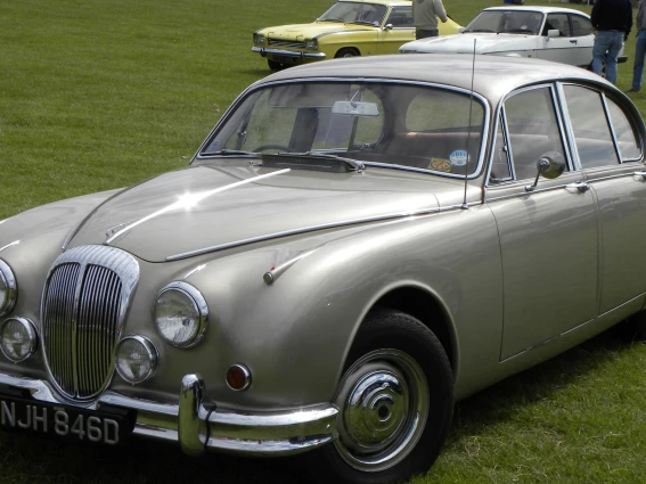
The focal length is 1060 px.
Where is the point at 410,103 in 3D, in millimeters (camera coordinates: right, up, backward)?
(394, 625, -4761)

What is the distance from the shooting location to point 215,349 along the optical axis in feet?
11.3

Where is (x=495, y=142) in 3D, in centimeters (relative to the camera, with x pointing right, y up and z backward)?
(76, 44, -465)

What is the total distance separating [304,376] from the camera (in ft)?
11.4

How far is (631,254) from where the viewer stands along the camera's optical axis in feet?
17.7

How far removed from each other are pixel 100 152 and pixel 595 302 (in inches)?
302

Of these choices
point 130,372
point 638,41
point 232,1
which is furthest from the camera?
point 232,1

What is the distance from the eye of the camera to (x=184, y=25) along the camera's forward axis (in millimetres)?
27687

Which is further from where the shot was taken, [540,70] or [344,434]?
[540,70]

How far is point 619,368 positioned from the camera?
5502 mm

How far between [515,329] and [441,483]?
83 cm

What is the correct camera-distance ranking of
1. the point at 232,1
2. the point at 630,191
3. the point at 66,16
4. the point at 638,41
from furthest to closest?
1. the point at 232,1
2. the point at 66,16
3. the point at 638,41
4. the point at 630,191

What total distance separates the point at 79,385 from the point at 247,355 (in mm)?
684

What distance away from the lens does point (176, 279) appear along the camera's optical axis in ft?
11.6

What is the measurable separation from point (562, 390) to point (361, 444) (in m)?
1.70

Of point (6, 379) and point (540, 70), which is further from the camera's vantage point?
point (540, 70)

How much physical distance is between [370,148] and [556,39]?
49.7 ft

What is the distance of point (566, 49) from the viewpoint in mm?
19332

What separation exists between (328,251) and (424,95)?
4.47 ft

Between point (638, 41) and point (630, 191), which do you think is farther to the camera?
point (638, 41)

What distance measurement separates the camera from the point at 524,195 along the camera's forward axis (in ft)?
15.4

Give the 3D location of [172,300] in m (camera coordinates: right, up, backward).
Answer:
(-0.50, -0.19, -3.49)

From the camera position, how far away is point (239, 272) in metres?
3.55
